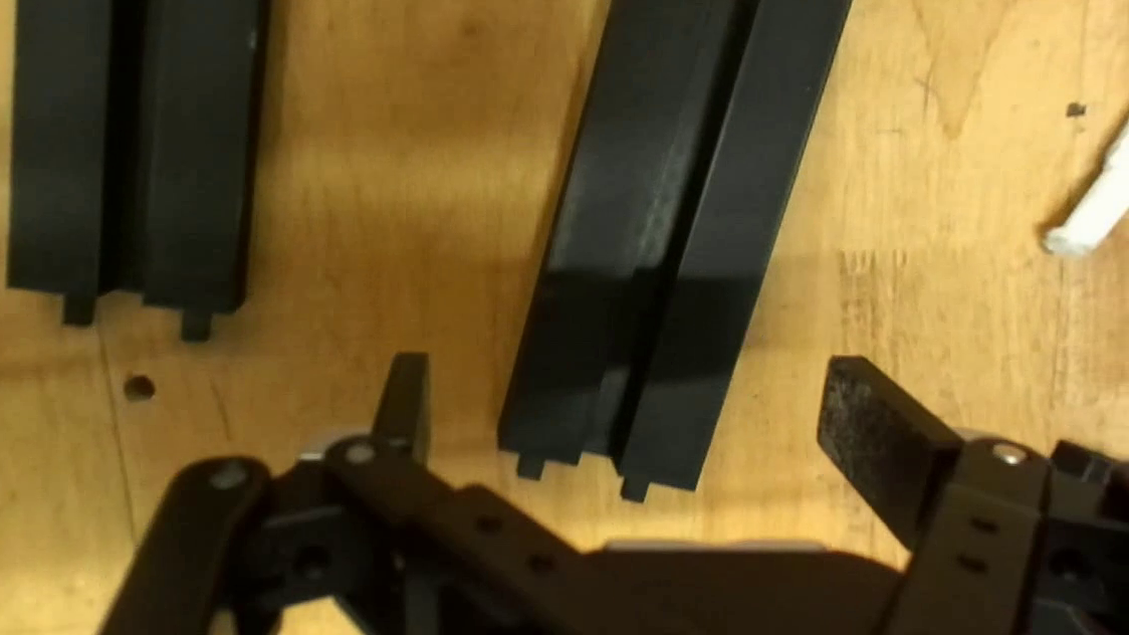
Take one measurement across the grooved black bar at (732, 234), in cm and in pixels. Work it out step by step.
Real size ≈ 2.5 cm
Endpoints: (693, 223), (771, 246)
Apparent size = √((771 − 693)² + (246 − 223)²) = 81 px
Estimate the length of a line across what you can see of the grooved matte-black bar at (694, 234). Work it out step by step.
Real size ≈ 6.4 cm
Endpoints: (561, 197), (769, 256)
Apparent size = √((769 − 561)² + (256 − 197)²) = 216 px
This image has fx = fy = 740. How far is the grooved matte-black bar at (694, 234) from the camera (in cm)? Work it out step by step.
Distance from the camera = focal length × real size / apparent size = 740 × 6.4 / 216 = 21.9 cm
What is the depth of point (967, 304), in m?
0.24
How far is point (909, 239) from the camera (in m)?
0.23
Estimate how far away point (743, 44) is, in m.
0.21
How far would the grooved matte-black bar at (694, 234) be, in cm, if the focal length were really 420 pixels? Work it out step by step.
Distance from the camera = focal length × real size / apparent size = 420 × 6.4 / 216 = 12.4 cm
